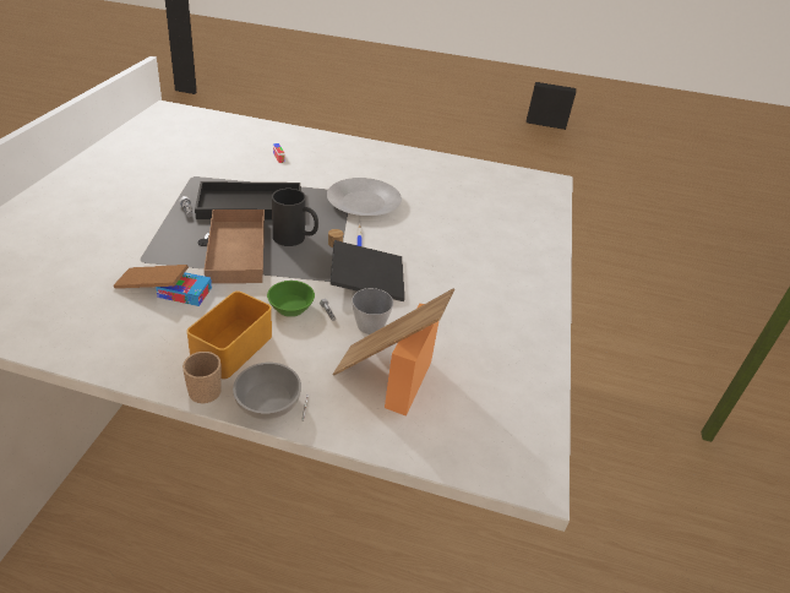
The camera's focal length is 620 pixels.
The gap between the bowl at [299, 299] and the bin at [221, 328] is 34 mm.
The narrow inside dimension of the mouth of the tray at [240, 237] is 111 mm.
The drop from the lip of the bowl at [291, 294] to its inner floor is 24 mm.
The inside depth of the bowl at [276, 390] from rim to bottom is 30 mm.
